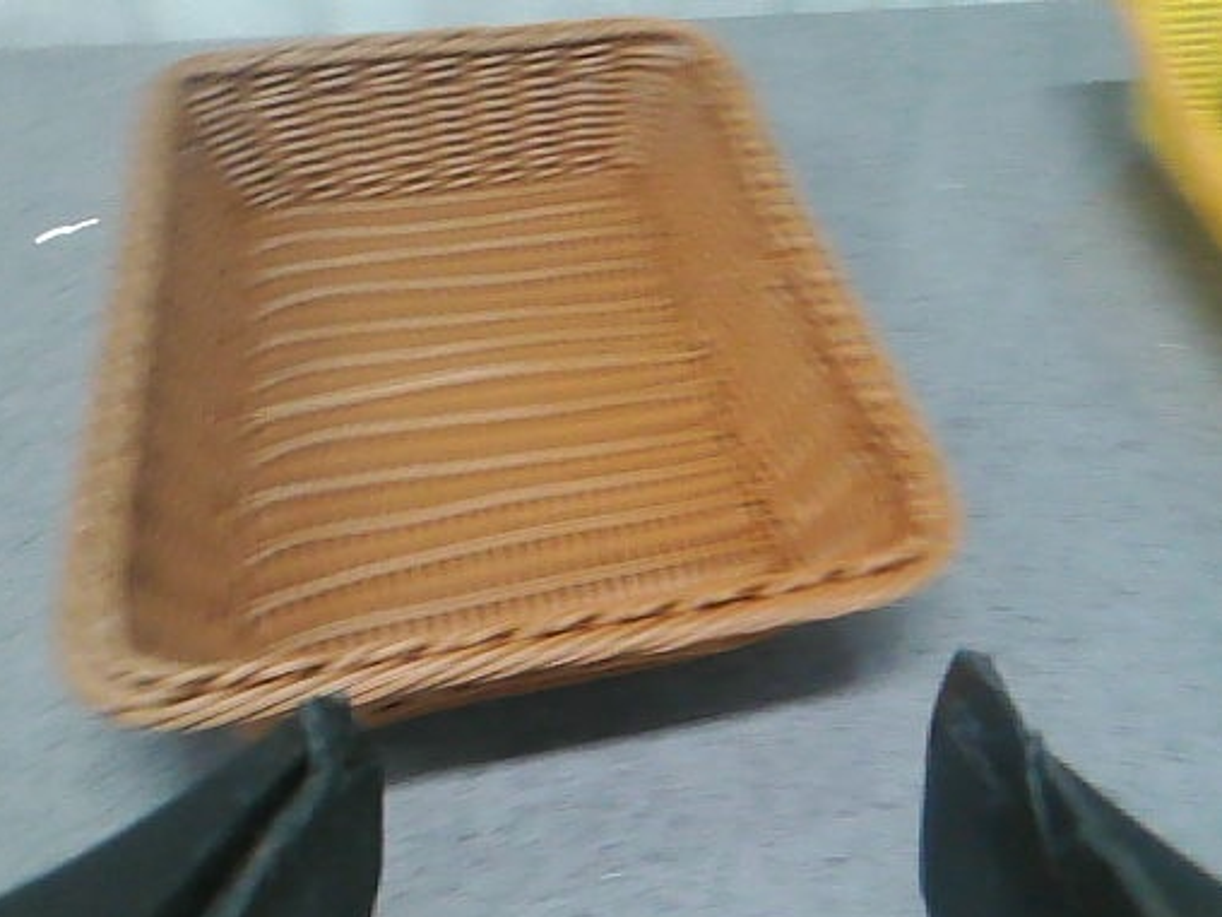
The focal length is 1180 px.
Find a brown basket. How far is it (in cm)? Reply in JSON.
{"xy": [499, 391], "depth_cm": 44.4}
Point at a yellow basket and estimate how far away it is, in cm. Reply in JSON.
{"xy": [1177, 102], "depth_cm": 51.2}
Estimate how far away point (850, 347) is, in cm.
38.5
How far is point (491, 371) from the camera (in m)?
0.452
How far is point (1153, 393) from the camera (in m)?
0.479
